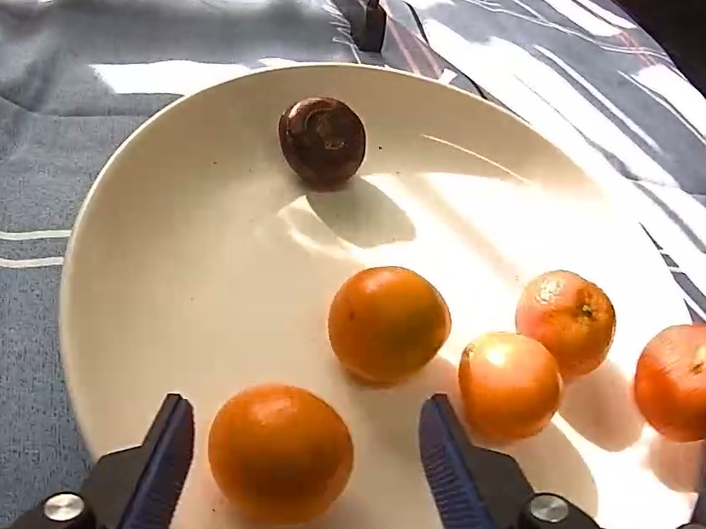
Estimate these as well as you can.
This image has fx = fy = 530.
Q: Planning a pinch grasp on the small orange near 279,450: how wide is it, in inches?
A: 1.5 in
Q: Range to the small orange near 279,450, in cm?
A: 12.5 cm
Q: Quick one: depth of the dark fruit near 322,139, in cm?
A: 20.9 cm
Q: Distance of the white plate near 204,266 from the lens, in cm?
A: 18.8 cm
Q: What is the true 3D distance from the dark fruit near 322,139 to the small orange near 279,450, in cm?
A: 13.1 cm
